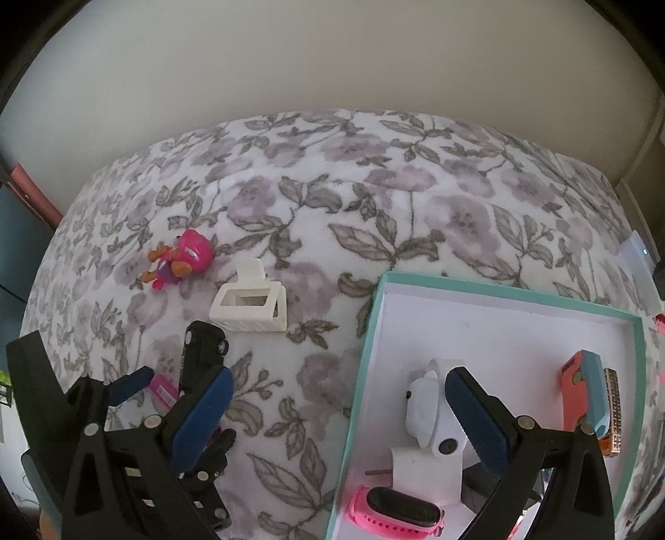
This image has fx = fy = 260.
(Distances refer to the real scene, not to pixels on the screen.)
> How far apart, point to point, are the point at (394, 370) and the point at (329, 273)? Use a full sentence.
The direct distance between the point at (394, 370) and the point at (329, 273) works out to 8.9 centimeters.
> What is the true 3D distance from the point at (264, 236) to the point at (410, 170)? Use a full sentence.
Measured point to point, the point at (264, 236) and the point at (410, 170) are 16.2 centimeters apart.
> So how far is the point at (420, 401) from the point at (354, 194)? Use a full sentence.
The 3D distance between the point at (420, 401) and the point at (354, 194) comes to 18.2 centimeters.
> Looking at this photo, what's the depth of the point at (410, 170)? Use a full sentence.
In this image, the depth of the point at (410, 170) is roughly 23.7 centimeters.
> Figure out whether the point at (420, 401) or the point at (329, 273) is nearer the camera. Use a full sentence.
Of the point at (329, 273) and the point at (420, 401), the camera is closer to the point at (420, 401).
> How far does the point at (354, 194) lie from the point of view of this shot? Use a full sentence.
Looking through the camera, the point at (354, 194) is about 22.5 centimeters away.
